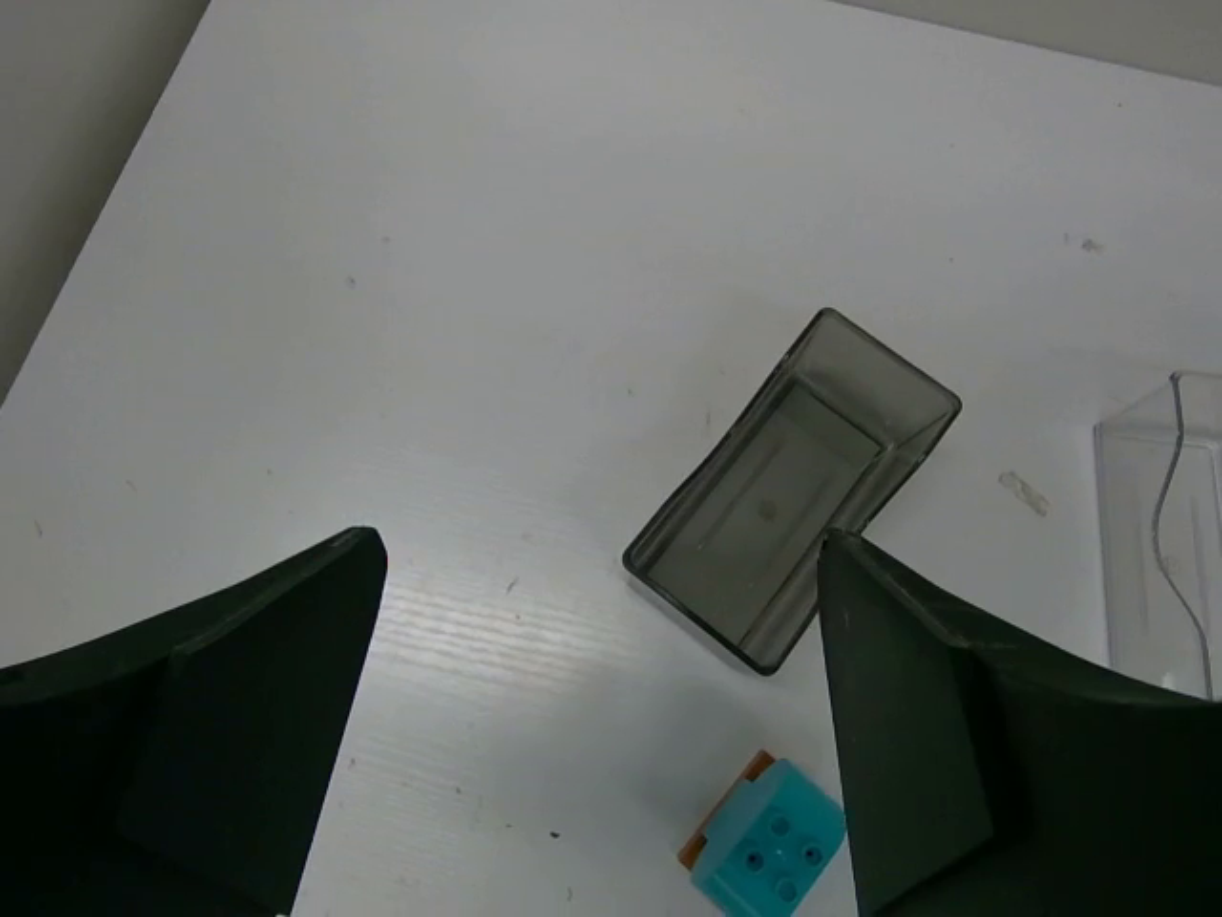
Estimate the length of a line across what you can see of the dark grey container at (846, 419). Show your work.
True span ≈ 16.1 cm
Edges: (693, 620), (894, 352)
Span in the image = sqrt((894 - 693)^2 + (620 - 352)^2) = 335 px
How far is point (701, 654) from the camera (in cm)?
37.1
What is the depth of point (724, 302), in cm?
42.7
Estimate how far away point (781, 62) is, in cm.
47.9
